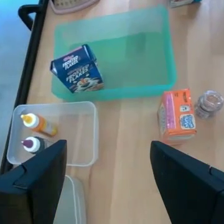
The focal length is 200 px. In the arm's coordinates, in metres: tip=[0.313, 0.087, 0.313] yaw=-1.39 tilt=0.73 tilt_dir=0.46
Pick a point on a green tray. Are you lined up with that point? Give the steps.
Green tray: pixel (112, 55)
Going straight down, the gripper lands at: (134, 177)
Offset right in the image ≈ -0.029 m
Offset up in the image ≈ 0.285 m
Image right, in the arm's axes = (cos(yaw), sin(yaw)) = (cos(-1.39), sin(-1.39)) = (0.180, -0.984)
Image up, in the arm's axes = (-sin(yaw), cos(yaw)) = (0.984, 0.180)
Move = offset right × image right + offset up × image up = -0.029 × (0.180, -0.984) + 0.285 × (0.984, 0.180) = (0.275, 0.080) m
New position = tip + move = (0.313, 0.087) + (0.275, 0.080) = (0.588, 0.167) m
Length of the move = √(0.275² + 0.080²) = 0.286 m
Lined up (within 0.02 m)? 0.286 ≥ 0.02, so no
